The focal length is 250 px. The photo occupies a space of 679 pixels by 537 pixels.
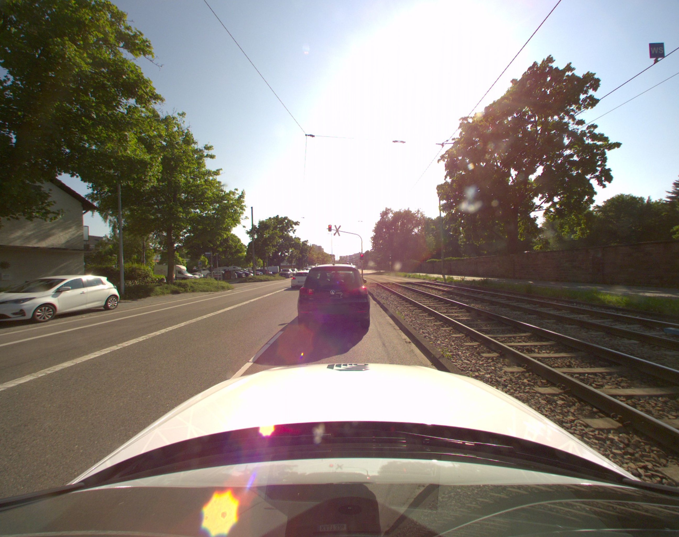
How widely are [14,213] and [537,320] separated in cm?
1820

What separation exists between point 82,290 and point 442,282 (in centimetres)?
2203

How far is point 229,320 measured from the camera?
7.61 metres

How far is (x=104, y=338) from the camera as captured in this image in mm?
5847

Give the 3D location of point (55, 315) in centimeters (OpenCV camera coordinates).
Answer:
(-1026, 169, 903)

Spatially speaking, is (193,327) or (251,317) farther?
(251,317)

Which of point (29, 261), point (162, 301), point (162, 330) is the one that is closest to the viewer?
point (162, 330)

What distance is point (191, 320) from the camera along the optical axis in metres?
7.56

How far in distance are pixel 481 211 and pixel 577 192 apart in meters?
7.24

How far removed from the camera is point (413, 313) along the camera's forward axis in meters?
8.43

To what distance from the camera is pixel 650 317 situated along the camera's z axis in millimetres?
6697

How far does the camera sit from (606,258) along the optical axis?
13724 mm

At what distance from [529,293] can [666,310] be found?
16.2ft

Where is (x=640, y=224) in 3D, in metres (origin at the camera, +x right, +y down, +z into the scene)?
(62.36, -8.91, 53.48)

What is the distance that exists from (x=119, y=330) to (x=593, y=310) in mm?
13336

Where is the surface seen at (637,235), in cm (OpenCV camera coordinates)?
(6166, -661, 5345)

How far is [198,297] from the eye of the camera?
16312 mm

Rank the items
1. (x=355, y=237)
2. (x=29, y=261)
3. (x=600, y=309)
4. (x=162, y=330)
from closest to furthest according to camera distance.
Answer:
(x=162, y=330), (x=600, y=309), (x=29, y=261), (x=355, y=237)

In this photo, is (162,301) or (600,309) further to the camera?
(162,301)

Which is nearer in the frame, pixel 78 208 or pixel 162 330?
pixel 162 330

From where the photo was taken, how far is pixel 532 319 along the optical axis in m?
7.11

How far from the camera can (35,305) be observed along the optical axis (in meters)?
8.47

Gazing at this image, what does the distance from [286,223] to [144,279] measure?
29.5 metres
